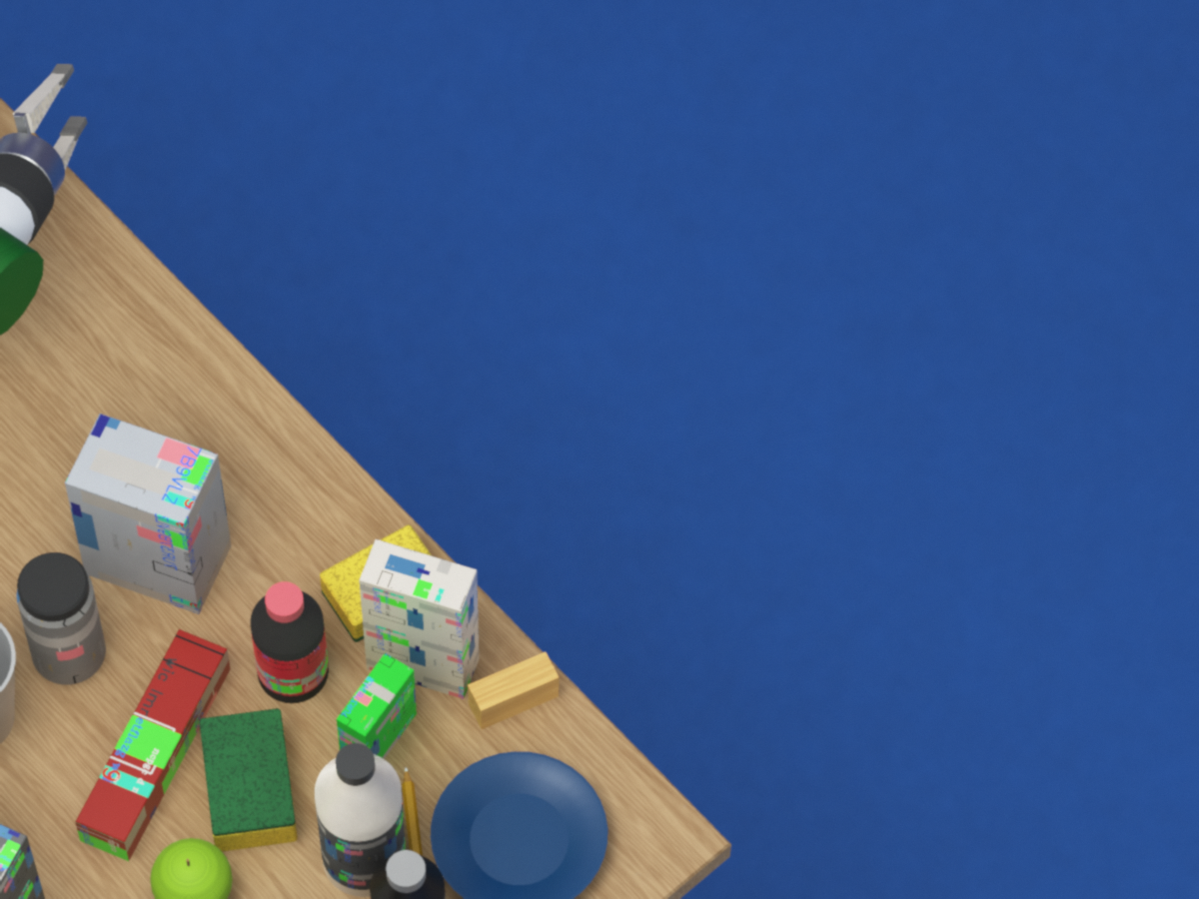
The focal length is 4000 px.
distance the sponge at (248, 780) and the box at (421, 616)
Approximately 0.20 metres.
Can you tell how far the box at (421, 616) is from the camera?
Roughly 3.17 metres from the viewpoint.
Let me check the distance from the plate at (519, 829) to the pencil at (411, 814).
They're about 0.09 metres apart.
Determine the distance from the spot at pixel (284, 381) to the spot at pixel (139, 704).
Best guess: 1.15 metres.
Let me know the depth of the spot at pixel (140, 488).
Estimated at 3.18 metres.
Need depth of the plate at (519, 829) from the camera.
Estimated at 3.22 metres.
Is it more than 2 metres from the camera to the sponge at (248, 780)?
Yes.
